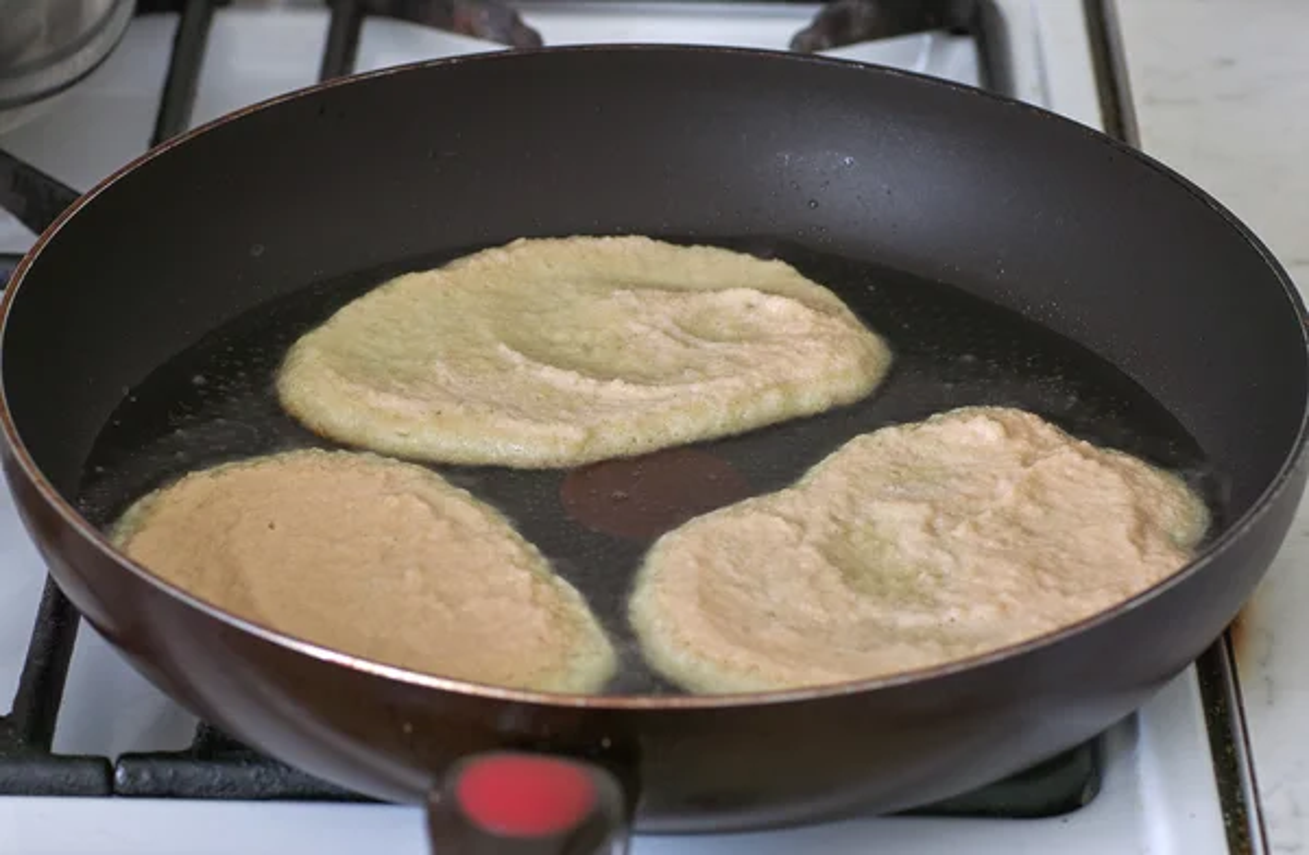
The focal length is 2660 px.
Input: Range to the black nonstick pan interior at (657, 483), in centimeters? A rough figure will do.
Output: Maybe 55 centimeters.
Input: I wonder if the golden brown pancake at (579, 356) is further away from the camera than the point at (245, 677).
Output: Yes
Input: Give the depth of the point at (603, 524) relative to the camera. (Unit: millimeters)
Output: Approximately 538 millimeters.
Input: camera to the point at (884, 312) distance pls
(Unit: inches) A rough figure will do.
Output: Maybe 24 inches.
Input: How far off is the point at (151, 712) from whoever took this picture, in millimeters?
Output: It's about 511 millimeters away.
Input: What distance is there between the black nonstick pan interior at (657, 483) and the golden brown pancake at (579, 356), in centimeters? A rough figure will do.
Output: 5 centimeters
